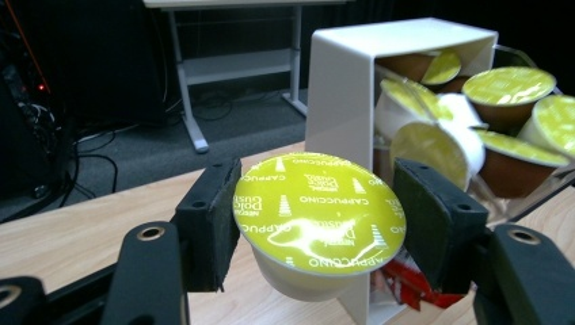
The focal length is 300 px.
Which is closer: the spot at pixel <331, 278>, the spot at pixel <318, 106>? The spot at pixel <331, 278>.
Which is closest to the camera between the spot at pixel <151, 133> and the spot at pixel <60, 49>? The spot at pixel <60, 49>.
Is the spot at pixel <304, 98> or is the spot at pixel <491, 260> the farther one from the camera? The spot at pixel <304, 98>.
